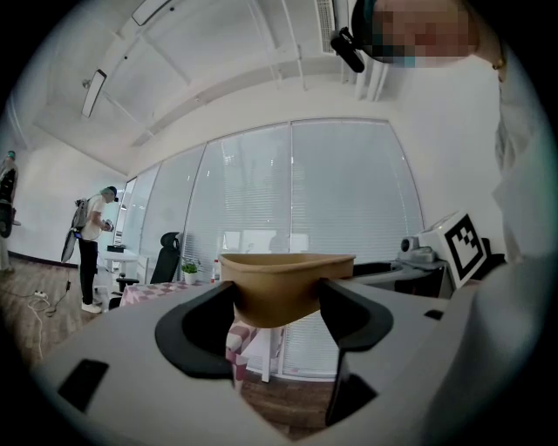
The spot at column 342, row 205 and the container at column 282, row 292 are 39.3 inches apart.
Between the container at column 282, row 292 and the spot at column 342, row 205, the one that lies farther from the camera is the spot at column 342, row 205.
The distance from the camera to the spot at column 298, row 293 is 3.3 inches.
Weighing the spot at column 282, row 97 against the spot at column 200, row 280 for camera distance, the nearer is the spot at column 200, row 280.
Relative to the camera, the spot at column 391, row 179 sits at a depth of 34.4 inches.
